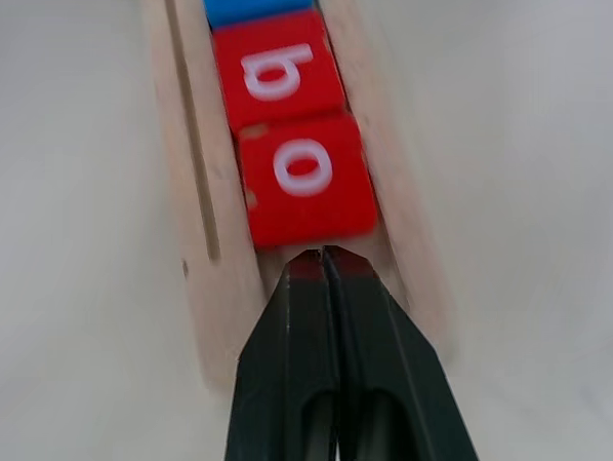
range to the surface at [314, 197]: 9.7cm
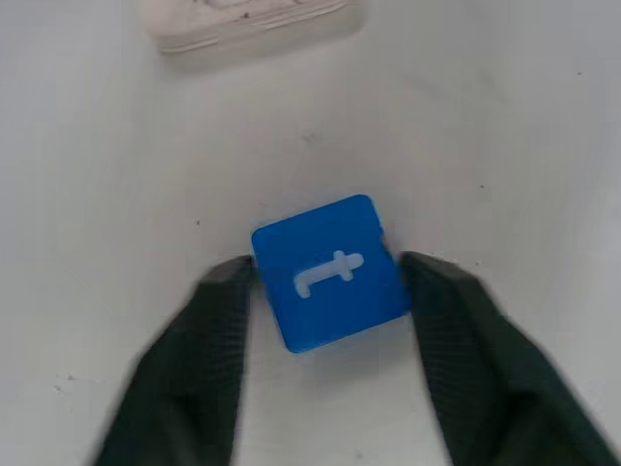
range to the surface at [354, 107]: 11.9cm
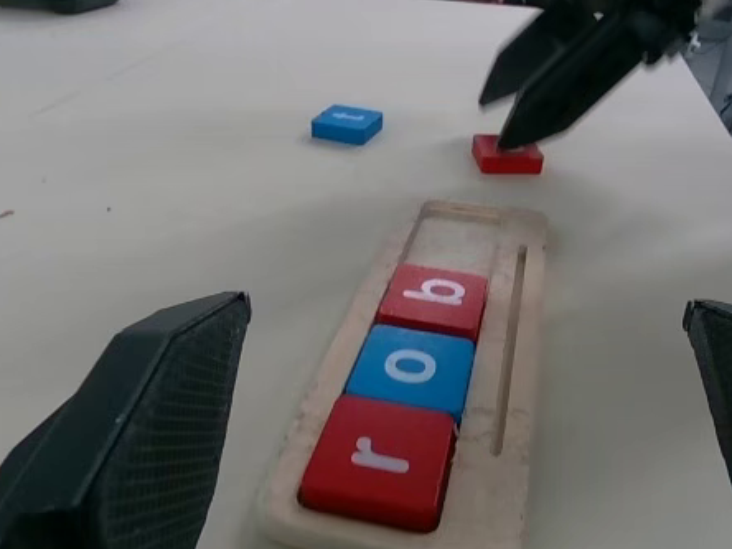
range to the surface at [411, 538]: 14.6cm
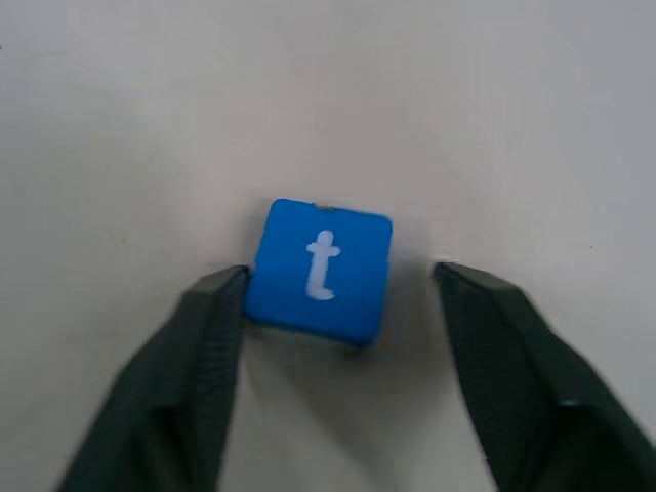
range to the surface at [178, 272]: 10.8cm
